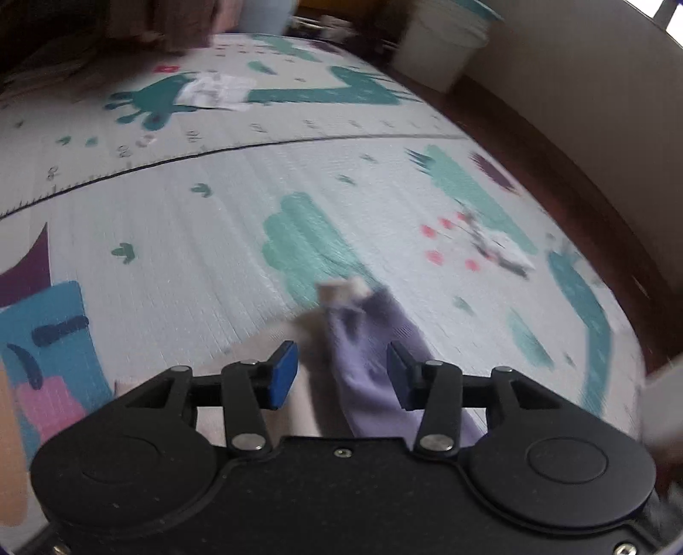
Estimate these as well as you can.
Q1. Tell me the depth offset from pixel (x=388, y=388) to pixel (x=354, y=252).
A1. Around 0.116 meters

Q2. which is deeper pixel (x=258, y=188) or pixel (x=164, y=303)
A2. Pixel (x=258, y=188)

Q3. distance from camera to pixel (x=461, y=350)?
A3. Around 0.314 meters

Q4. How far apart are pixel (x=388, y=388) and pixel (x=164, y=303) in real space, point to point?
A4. Around 0.189 meters

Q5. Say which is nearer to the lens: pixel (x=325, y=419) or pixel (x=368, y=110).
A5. Pixel (x=325, y=419)

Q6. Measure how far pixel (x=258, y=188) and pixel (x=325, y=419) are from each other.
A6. Around 0.259 meters

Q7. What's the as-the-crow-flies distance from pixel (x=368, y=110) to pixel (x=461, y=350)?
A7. Around 0.534 meters

